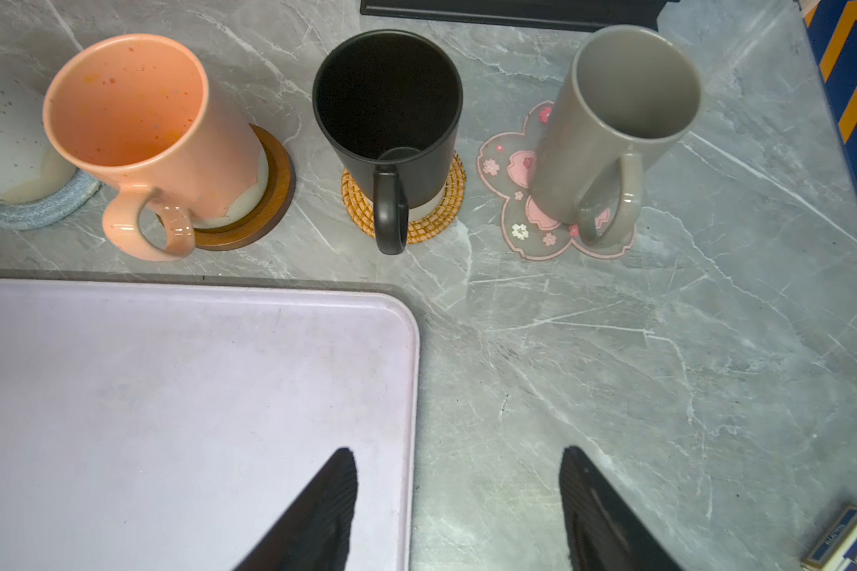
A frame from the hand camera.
* **the wooden disc seen at <274, 183> z distance from camera:** 29 cm
* **the wooden disc seen at <274, 183> lateral position vs fingertips:** left by 15 cm
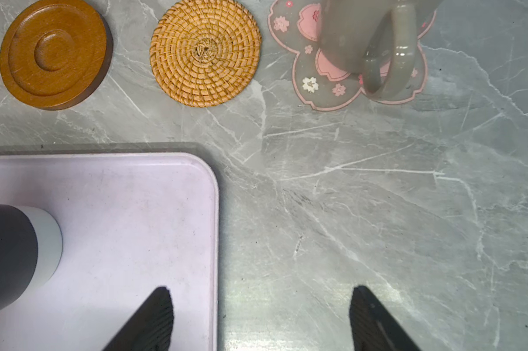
* **the tray seen at <123, 207> z distance from camera:** 26 cm
* **the tray seen at <123, 207> lateral position vs fingertips:** left by 12 cm
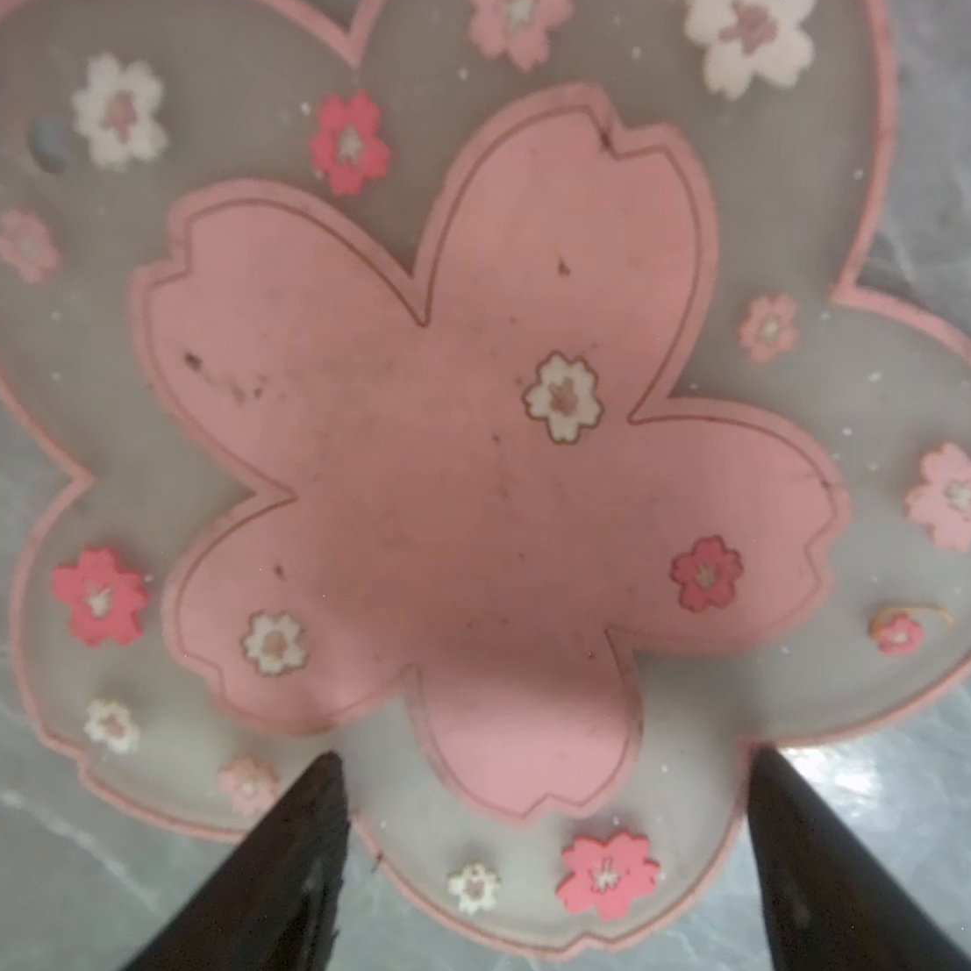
* **the pink flower coaster seen at <455, 444> z distance from camera:** 8 cm
* **the pink flower coaster seen at <455, 444> lateral position vs fingertips:** left by 1 cm
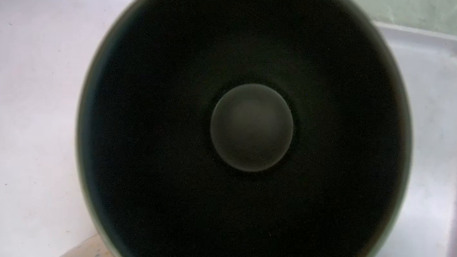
* **the lavender tray seen at <19, 74> z distance from camera:** 15 cm
* **the lavender tray seen at <19, 74> lateral position vs fingertips:** left by 17 cm
